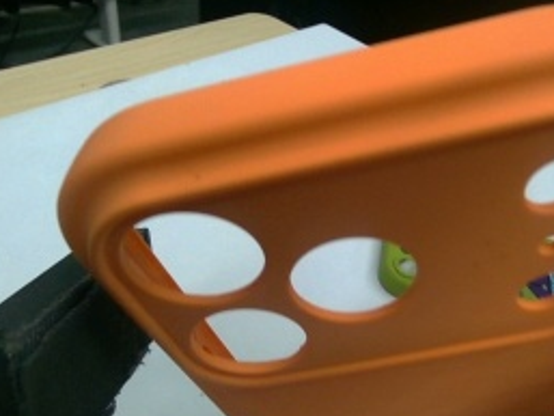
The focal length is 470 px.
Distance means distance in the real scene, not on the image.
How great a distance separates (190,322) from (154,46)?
482 millimetres

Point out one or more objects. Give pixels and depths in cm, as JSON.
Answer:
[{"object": "orange phone case", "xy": [425, 227], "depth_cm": 5.4}]

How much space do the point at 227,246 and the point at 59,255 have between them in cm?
8.7

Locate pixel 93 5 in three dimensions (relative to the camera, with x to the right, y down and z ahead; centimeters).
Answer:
(-76.5, -85.9, 211.7)

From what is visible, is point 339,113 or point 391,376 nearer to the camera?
point 339,113

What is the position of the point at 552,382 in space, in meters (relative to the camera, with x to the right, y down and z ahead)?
(0.051, 0.033, 0.080)

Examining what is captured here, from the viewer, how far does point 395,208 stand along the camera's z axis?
52mm

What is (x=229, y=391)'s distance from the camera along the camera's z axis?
8.0 centimetres

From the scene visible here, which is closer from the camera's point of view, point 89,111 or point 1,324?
point 1,324

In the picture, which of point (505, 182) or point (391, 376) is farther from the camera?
point (391, 376)

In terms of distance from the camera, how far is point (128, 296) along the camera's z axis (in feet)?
0.194

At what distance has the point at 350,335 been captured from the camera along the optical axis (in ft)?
0.229

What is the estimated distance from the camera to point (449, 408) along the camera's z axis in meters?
0.086

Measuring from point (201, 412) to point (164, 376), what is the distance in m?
0.025

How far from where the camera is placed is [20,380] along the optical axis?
0.059 meters

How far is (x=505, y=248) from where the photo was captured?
5.7 cm

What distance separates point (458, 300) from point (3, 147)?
33.2 centimetres

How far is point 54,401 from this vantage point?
0.065 m
